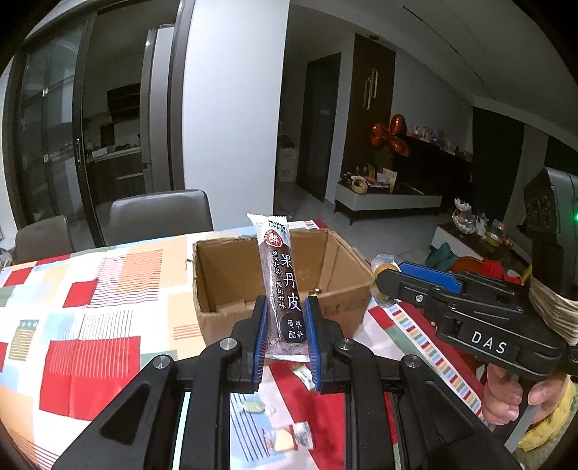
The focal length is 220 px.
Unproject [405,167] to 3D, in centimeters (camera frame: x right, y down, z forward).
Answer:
(164.7, -108.7, 262.3)

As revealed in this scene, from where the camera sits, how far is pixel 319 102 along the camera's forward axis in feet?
8.67

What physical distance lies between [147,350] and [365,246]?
206.0cm

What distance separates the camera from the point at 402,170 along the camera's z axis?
2644 millimetres

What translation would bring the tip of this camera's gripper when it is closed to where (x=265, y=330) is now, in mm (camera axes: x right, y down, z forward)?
(-9, 4, -34)

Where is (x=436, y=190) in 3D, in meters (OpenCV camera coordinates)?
(2.460, -0.900, 2.950)

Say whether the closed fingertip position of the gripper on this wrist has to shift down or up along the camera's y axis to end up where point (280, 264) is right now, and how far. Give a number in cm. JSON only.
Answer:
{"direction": "up", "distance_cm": 2.4}

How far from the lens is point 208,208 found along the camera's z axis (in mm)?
696

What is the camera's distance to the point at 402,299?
0.13 m

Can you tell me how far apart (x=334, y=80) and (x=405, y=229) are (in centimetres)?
211.3

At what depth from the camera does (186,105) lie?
986 millimetres

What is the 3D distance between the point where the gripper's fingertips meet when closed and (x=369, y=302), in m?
0.20

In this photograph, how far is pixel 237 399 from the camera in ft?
0.84

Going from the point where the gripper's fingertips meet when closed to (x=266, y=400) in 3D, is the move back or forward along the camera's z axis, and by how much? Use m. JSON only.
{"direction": "forward", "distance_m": 0.130}

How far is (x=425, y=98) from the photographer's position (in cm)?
226.6

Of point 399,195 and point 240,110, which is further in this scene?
point 399,195

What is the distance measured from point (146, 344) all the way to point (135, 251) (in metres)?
0.33

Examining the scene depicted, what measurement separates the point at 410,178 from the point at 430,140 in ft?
2.49

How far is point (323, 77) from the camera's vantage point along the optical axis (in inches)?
94.03

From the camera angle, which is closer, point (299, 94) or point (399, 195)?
point (399, 195)

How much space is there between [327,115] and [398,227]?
172.5cm

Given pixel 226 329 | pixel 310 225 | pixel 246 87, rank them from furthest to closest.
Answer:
pixel 246 87
pixel 310 225
pixel 226 329

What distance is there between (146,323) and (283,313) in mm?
372

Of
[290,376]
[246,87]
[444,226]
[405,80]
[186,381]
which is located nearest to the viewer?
[186,381]

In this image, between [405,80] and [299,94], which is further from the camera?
[299,94]

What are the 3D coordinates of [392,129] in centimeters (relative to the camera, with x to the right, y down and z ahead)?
(134.5, -146.8, 230.0)

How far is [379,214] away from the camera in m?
2.71
